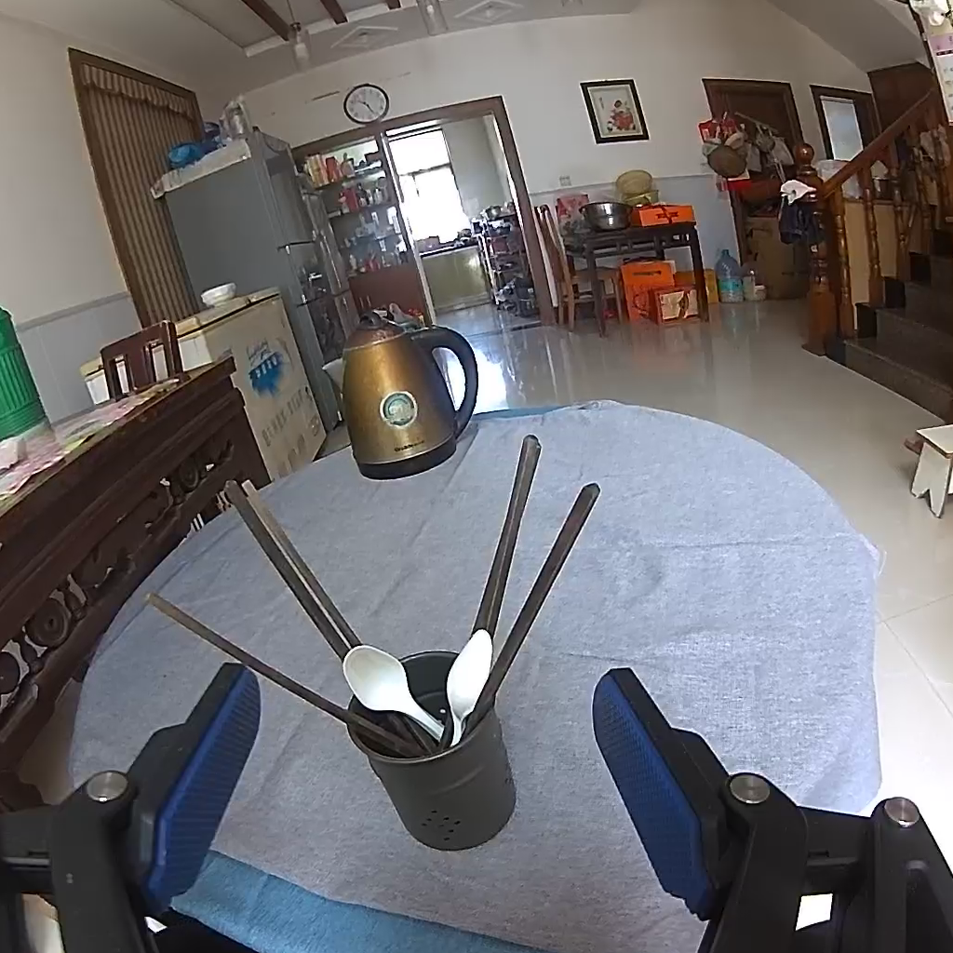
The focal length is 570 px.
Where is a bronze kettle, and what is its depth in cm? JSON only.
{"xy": [406, 428], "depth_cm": 80.9}
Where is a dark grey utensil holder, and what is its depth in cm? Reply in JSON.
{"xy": [452, 798], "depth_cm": 28.3}
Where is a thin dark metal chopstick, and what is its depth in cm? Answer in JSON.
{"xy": [380, 734], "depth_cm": 29.4}
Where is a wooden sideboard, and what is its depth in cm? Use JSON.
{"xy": [70, 532], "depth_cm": 63.6}
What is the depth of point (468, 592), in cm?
54.9
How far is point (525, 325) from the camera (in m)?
4.543
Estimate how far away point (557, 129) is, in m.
3.808
